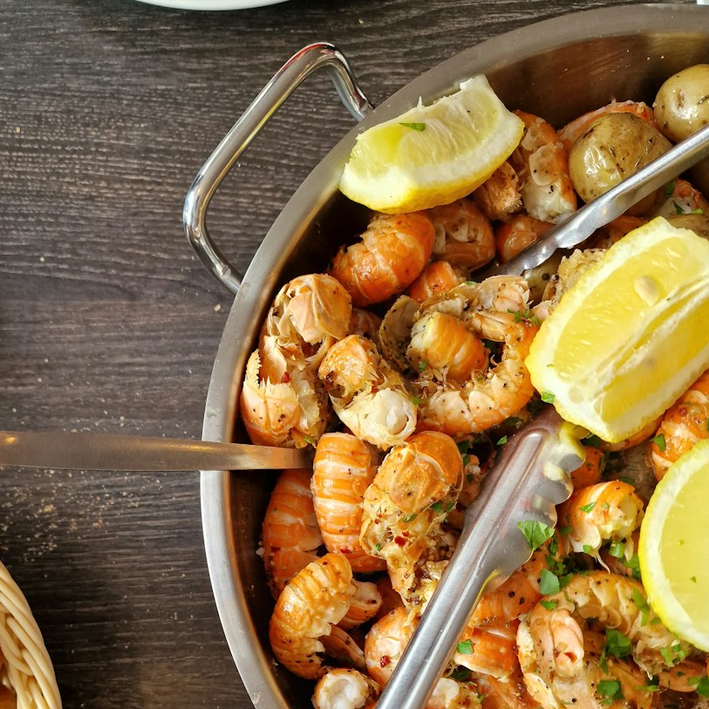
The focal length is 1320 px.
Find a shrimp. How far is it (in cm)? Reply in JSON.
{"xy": [411, 502], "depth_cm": 42.3}
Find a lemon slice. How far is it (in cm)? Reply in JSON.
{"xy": [432, 152], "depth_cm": 44.1}
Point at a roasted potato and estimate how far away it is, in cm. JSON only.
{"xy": [616, 157], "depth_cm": 46.1}
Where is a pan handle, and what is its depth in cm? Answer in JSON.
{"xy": [249, 132], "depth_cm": 43.7}
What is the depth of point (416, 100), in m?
0.451
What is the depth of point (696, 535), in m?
0.425
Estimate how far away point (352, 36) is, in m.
0.527
